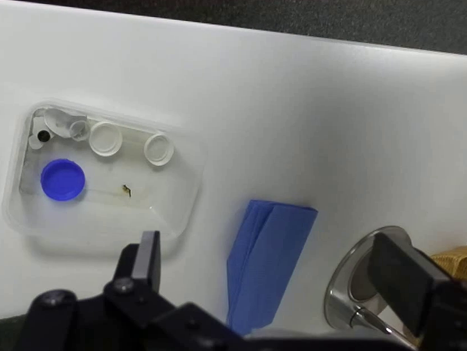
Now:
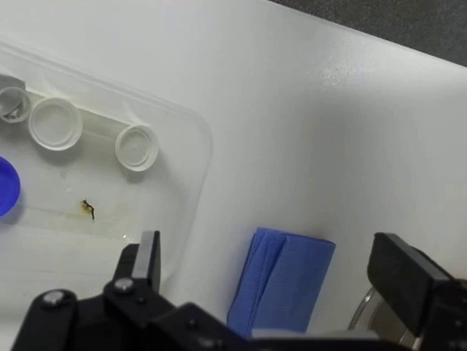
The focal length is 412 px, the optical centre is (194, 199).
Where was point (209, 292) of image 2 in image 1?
[214, 244]
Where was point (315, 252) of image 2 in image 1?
[299, 218]
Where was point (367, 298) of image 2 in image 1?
[352, 251]
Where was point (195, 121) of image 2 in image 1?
[202, 127]
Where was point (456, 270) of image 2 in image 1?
[445, 231]
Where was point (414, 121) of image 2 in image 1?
[401, 109]
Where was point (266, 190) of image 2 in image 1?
[259, 172]
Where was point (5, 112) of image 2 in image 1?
[75, 134]
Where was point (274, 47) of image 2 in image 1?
[265, 66]
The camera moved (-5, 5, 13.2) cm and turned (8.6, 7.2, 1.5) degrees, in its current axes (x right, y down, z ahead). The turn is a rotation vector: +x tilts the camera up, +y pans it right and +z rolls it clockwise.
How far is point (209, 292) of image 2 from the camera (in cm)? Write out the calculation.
Match in image 1: (214, 244)
Lens distortion: small
Corrected for the turn = (214, 244) rotated by (-8.6, -7.2, -1.5) degrees = (164, 308)
Disparity in x = 164 - 209 = -45 px
Pixels from centre = 164 - 194 = -30 px
Depth = (focal length × move right - pixels from centre × move ahead) / disparity = (412 × (-5) - (-30) × 13.2) / (-45) = (-2060 - (-396)) / (-45) = -1664 / (-45) = 37.0 cm
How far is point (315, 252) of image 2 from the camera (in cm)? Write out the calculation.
Match in image 1: (299, 218)
Lens distortion: small
Corrected for the turn = (299, 218) rotated by (-8.6, -7.2, -1.5) degrees = (248, 278)
Disparity in x = 248 - 315 = -67 px
Pixels from centre = 248 - 194 = 54 px
Depth = (focal length × move right - pixels from centre × move ahead) / disparity = (412 × (-5) - 54 × 13.2) / (-67) = (-2060 - 712.8) / (-67) = -2772.8 / (-67) = 41.4 cm
